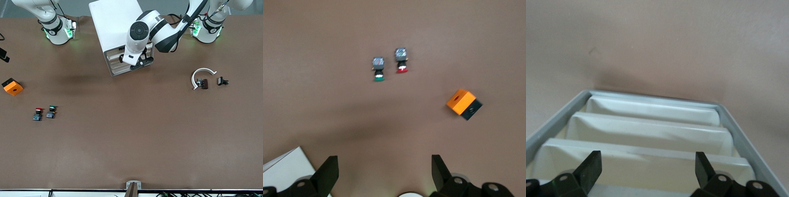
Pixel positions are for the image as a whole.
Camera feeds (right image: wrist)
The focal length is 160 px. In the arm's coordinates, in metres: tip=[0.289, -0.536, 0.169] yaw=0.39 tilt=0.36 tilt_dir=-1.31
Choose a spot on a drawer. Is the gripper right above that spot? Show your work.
Drawer: pixel (645, 164)
Spot straight below the gripper: (657, 93)
Error right in the picture ~ -0.006 m
Error up in the picture ~ -0.023 m
Picture right, in the arm's axes = (cos(yaw), sin(yaw)) = (cos(0.39), sin(0.39)) = (0.925, 0.380)
Picture up, in the arm's axes = (-sin(yaw), cos(yaw)) = (-0.380, 0.925)
Move = error right * picture right + error up * picture up = -0.006 * (0.925, 0.380) + (-0.023) * (-0.380, 0.925) = (0.003, -0.024) m
Target = tip + move = (0.289, -0.536) + (0.003, -0.024) = (0.292, -0.560) m
Distance to move = sqrt(0.003**2 + (-0.024)**2) = 0.024 m
Lined up (within 0.02 m)? 0.024 >= 0.02, so no
